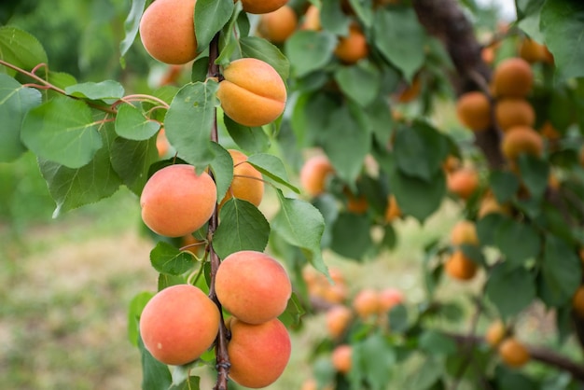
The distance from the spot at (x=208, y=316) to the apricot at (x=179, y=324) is 0.019 m.
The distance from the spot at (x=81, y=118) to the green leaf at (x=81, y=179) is 0.058 m.
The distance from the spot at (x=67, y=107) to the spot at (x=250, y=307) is 0.166 m.
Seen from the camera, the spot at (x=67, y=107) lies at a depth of 0.600 m.
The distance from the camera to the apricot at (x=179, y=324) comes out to 0.570 m.
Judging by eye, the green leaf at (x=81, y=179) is 0.650 m from the camera.
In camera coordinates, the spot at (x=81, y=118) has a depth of 0.606 m.
